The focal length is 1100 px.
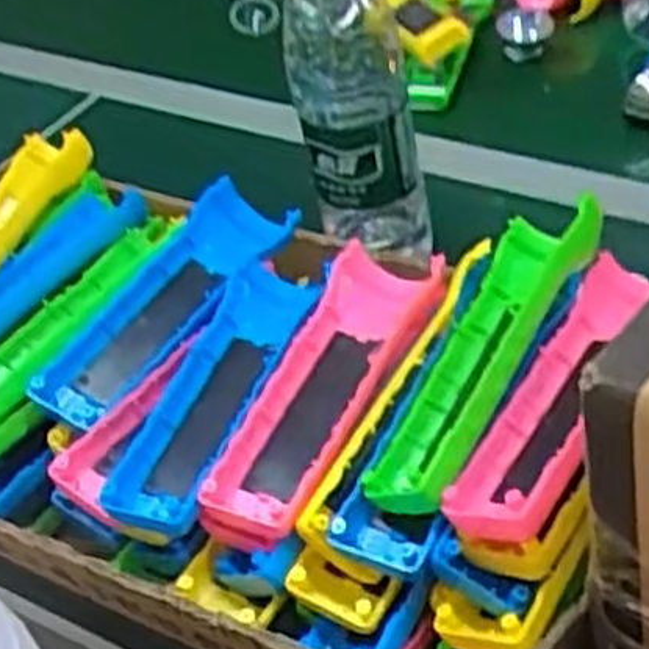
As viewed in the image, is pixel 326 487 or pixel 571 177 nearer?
pixel 326 487

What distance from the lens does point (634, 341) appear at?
1.046ft

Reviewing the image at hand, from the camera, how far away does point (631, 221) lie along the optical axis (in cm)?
71.5

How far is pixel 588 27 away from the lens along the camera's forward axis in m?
0.954

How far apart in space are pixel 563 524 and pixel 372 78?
31.7 cm

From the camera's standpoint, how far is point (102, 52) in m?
1.096

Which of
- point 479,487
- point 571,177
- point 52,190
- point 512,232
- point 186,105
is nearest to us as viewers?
point 479,487

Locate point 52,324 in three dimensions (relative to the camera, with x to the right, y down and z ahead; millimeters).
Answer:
(-140, 1, 598)

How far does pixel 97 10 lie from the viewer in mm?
1287

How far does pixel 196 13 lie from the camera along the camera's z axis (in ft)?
3.867

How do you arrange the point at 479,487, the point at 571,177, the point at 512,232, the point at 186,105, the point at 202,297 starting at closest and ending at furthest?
the point at 479,487
the point at 512,232
the point at 202,297
the point at 571,177
the point at 186,105

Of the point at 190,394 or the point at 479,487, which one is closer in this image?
the point at 479,487

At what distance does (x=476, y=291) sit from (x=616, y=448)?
165 mm

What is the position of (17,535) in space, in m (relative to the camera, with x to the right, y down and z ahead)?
(-0.136, 0.095, 0.503)

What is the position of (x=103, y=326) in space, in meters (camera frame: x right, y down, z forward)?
(-0.108, 0.002, 0.563)

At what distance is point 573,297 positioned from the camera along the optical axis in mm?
475

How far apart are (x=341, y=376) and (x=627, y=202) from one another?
11.66 inches

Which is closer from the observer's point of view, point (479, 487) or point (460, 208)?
point (479, 487)

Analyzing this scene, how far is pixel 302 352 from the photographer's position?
20.14 inches

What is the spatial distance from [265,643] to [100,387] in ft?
0.554

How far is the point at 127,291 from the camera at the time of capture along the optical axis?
1.879ft

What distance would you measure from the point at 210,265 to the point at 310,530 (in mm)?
189

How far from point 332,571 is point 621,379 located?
191 millimetres
